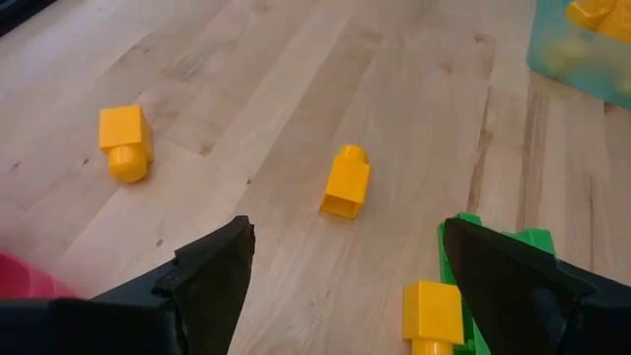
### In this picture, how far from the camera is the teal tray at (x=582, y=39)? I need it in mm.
368 millimeters

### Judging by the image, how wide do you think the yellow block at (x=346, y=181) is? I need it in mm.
33 millimeters

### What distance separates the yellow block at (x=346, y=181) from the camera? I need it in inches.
10.2 inches

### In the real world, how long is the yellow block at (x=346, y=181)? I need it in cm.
6.4 centimeters

